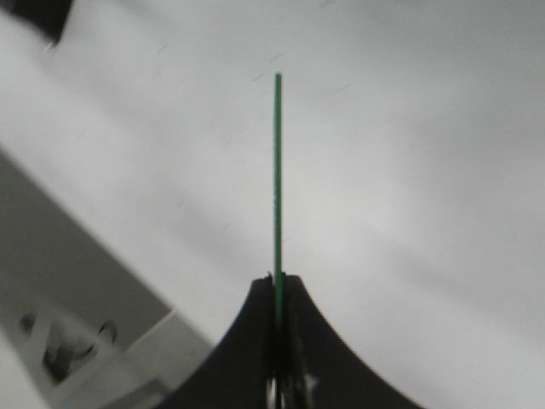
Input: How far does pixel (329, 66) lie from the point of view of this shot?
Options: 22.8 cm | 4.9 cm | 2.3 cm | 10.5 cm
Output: 22.8 cm
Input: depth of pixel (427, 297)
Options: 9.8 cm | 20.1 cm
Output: 20.1 cm
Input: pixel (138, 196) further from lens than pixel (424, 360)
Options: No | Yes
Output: Yes
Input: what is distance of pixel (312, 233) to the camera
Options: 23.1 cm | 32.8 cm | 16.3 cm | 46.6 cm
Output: 23.1 cm
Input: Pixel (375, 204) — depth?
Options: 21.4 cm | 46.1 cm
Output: 21.4 cm
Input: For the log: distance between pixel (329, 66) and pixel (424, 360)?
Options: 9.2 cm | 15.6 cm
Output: 15.6 cm
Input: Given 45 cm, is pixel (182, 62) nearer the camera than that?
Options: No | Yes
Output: Yes
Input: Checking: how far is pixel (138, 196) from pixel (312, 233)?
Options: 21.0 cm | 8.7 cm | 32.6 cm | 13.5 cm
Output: 13.5 cm
